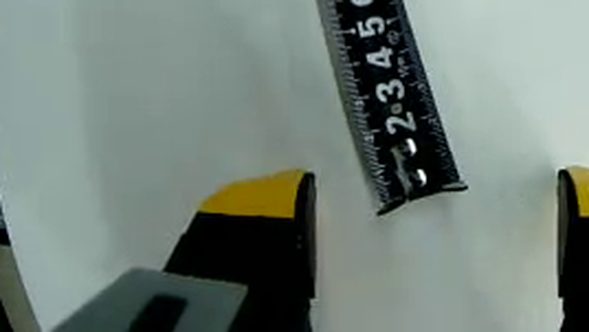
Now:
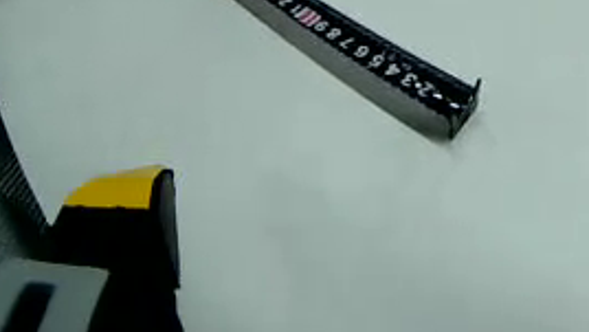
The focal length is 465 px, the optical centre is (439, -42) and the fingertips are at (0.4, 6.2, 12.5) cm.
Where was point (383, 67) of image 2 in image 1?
[362, 7]
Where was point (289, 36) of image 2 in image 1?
out of view
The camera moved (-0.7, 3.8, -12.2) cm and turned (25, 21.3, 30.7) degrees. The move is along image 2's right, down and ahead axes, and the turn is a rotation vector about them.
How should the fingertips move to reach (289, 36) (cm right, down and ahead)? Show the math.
In image 1: out of view, so can't triangulate
Depth ≈ 24.4 cm
Right of the camera ≈ -8.3 cm
Down from the camera ≈ 4.3 cm
From the fingertips = (right, down, depth) - fingertips = (-8.3, 4.3, 24.4) - (0.4, 6.2, 12.5) = (-8.7, -1.9, 11.9) cm
Between the fingers? no
